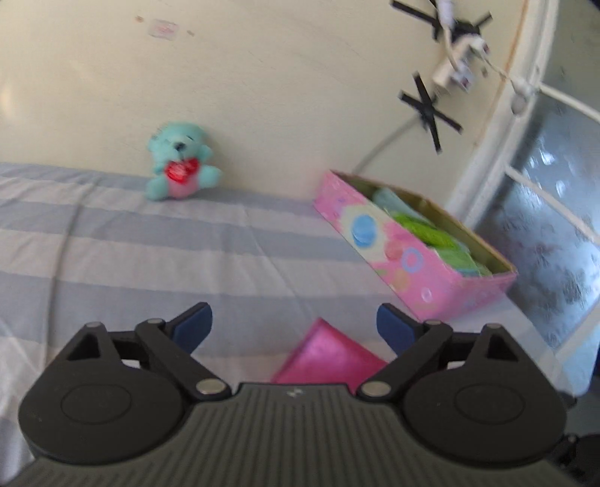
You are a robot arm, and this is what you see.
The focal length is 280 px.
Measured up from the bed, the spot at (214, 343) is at 0.00 m.
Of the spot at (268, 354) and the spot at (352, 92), the spot at (352, 92) is higher.
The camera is 0.16 m above the bed.
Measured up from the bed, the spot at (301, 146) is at 0.09 m.
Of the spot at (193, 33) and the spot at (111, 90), the spot at (111, 90) is lower.
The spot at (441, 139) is 0.22 m above the bed.
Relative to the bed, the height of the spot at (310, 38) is 0.26 m.
